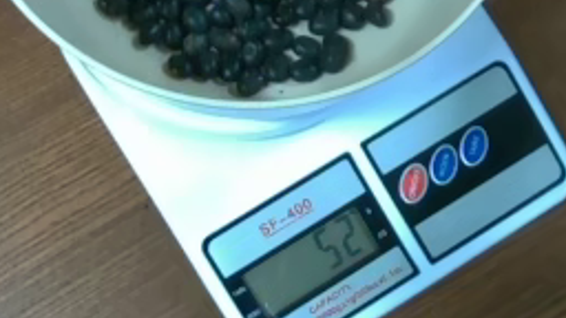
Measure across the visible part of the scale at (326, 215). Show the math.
True span ~ 14.9 cm
Opposite edges: (172, 224), (494, 27)
Span in the image = sqrt((494 - 172)**2 + (224 - 27)**2) = 377 px
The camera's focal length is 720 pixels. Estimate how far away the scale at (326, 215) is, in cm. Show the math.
Depth = focal length * true span / span in the image = 720 * 14.9 / 377 = 28.5 cm
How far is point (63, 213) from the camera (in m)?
0.293
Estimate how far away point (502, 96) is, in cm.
28.5
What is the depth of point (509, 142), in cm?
28.6
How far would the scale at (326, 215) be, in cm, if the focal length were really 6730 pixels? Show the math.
Depth = focal length * true span / span in the image = 6730 * 14.9 / 377 = 266.0 cm
